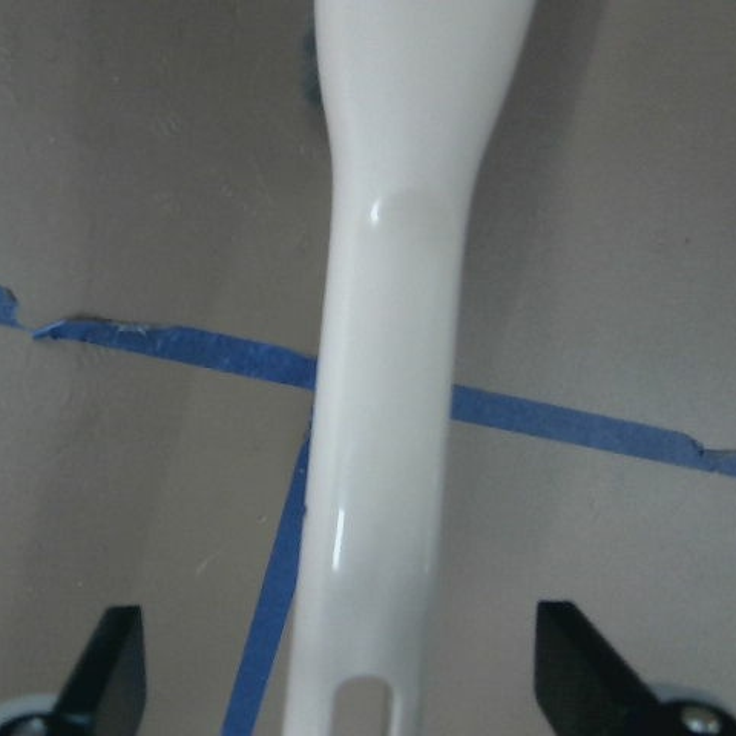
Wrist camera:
- left/right shift for the brush handle @ x=414, y=69: 10 mm to the right.
- hand-cam up/down offset from the tool axis to the brush handle @ x=414, y=69: 111 mm up.
